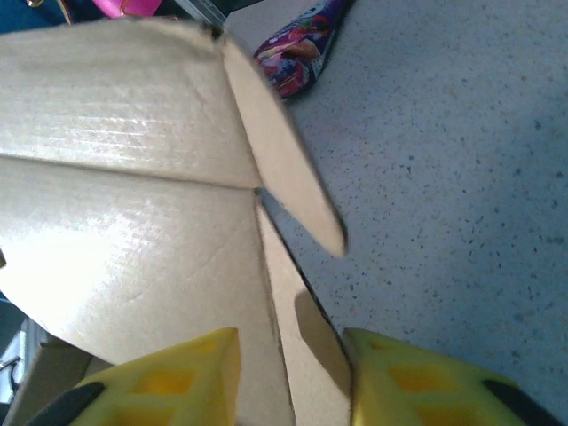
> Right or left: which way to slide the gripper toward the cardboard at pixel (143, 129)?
left
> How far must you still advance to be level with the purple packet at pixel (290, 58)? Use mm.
335 millimetres
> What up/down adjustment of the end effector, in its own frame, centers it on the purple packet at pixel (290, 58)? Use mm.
up 61 millimetres
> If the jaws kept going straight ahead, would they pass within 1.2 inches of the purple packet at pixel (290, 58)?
no
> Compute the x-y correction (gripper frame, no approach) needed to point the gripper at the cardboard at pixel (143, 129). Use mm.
left 46 millimetres / up 49 millimetres
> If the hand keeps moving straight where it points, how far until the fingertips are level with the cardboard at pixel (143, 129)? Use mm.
41 millimetres
